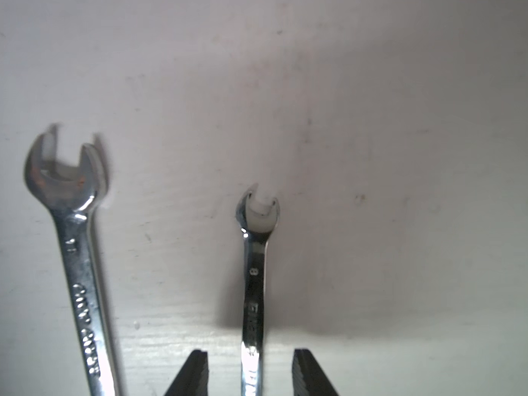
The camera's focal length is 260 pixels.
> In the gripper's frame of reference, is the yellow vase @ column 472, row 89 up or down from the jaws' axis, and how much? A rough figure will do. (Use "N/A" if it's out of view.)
N/A
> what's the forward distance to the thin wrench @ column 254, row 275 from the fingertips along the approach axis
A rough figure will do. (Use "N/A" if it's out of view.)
0.02 m
